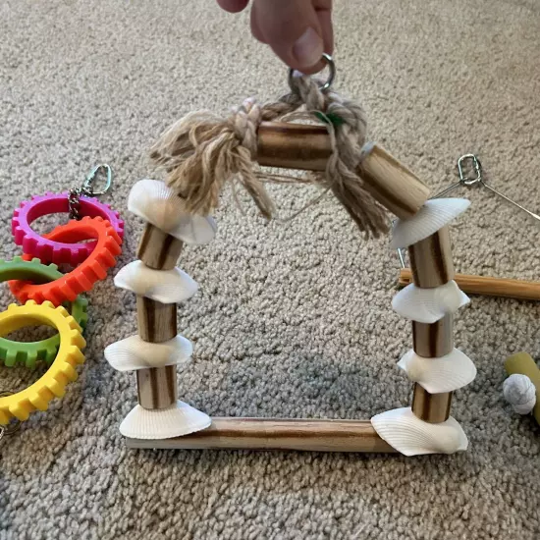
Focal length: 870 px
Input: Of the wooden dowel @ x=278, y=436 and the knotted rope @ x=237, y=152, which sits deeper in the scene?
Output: The wooden dowel.
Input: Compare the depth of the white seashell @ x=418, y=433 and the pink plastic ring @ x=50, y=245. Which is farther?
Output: The pink plastic ring.
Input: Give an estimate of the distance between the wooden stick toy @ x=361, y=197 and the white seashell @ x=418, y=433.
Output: 12.8 cm.
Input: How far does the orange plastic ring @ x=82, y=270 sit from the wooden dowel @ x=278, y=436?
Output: 14.2 cm.
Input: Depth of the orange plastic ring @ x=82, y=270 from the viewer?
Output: 47.3 cm.
